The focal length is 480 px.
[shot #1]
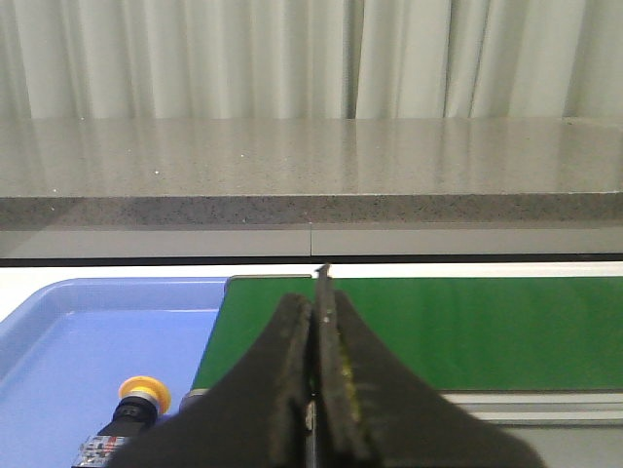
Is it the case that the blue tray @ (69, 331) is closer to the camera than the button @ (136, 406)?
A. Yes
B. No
B
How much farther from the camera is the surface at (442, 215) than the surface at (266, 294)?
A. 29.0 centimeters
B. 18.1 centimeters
B
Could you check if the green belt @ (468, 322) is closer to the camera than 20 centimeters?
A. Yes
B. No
B
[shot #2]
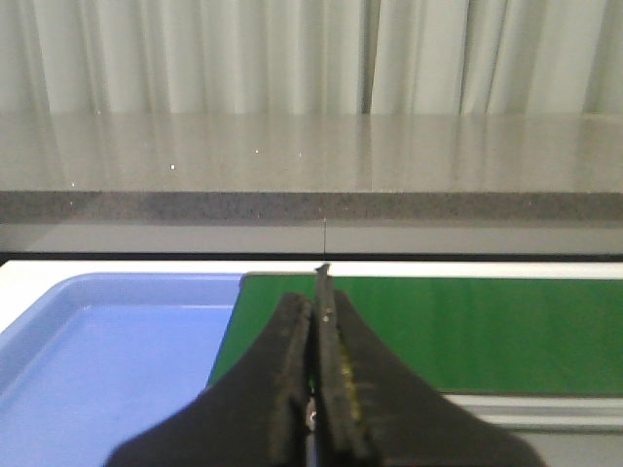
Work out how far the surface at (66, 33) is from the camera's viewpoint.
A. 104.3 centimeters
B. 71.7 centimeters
A
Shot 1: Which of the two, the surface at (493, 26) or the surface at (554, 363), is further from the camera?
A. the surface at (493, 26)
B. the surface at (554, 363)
A
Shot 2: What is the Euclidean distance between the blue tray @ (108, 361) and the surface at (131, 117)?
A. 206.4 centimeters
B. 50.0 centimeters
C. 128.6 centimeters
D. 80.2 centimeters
D
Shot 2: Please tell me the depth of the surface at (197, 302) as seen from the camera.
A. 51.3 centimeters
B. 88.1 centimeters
A
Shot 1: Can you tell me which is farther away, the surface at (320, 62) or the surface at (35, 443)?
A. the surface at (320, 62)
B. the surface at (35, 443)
A
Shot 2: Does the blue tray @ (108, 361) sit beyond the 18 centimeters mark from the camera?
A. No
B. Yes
B
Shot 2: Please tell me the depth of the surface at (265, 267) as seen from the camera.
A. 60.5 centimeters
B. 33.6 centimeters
A
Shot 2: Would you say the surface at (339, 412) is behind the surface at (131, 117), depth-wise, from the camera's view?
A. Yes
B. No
B
